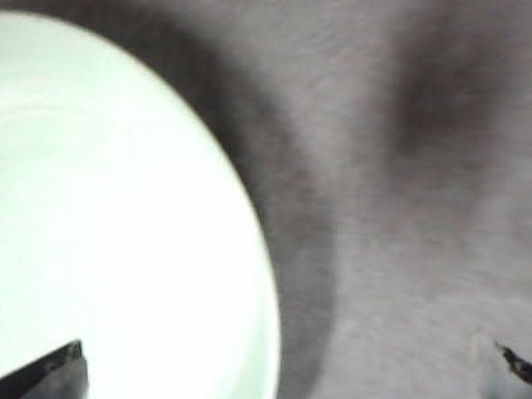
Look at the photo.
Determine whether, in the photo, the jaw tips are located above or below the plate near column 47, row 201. Below.
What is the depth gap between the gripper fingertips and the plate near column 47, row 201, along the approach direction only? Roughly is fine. About 4 inches.
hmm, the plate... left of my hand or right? Left.
